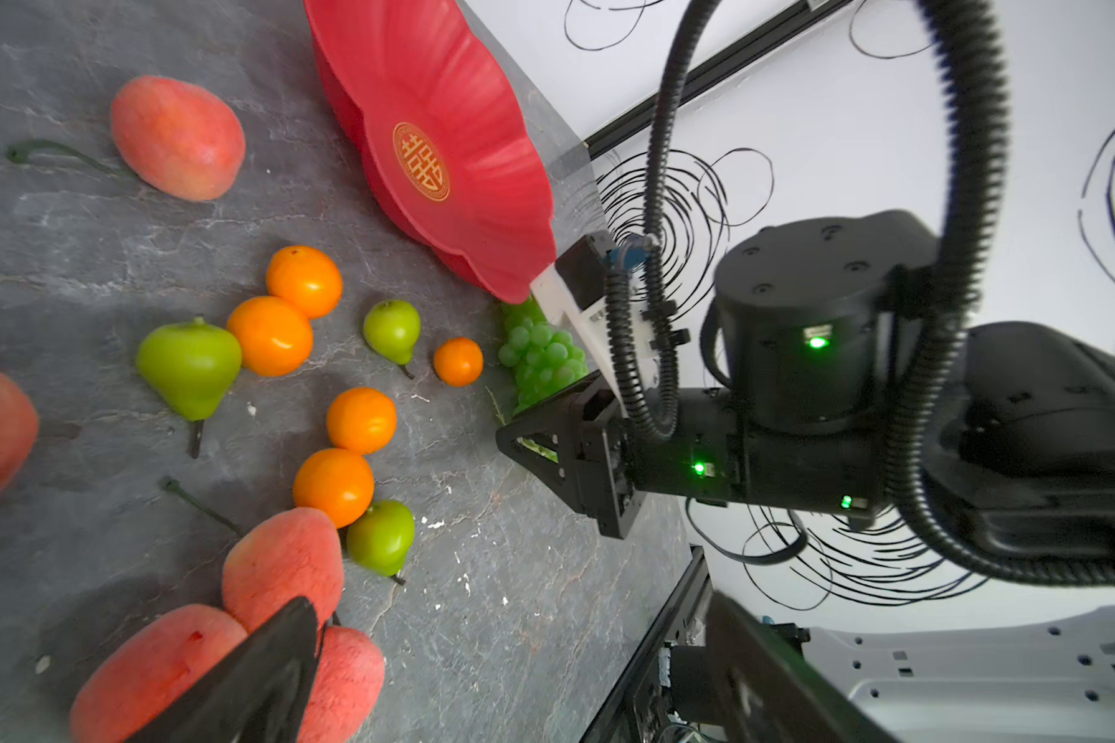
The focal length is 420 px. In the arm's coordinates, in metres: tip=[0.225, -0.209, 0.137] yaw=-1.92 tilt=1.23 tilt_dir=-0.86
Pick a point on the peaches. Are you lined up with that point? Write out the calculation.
Peaches: pixel (281, 566)
Where the gripper would land if it went straight down: (232, 620)
Offset right in the picture ≈ -0.005 m (measured in the arm's xy plane; from this camera angle, the point appears right of the landing spot)
Offset up in the picture ≈ 0.015 m
Picture right, in the arm's axes = (cos(yaw), sin(yaw)) = (cos(-1.92), sin(-1.92)) = (-0.342, -0.940)
Picture up, in the arm's axes = (-sin(yaw), cos(yaw)) = (0.940, -0.342)
Move = offset right × picture right + offset up × picture up = -0.005 × (-0.342, -0.940) + 0.015 × (0.940, -0.342) = (0.016, 0.000) m
Goal = tip + move = (0.225, -0.209) + (0.016, 0.000) = (0.241, -0.209) m
Length of the move = √(0.016² + 0.000²) = 0.016 m
Lined up (within 0.02 m)? 0.016 < 0.02, so yes
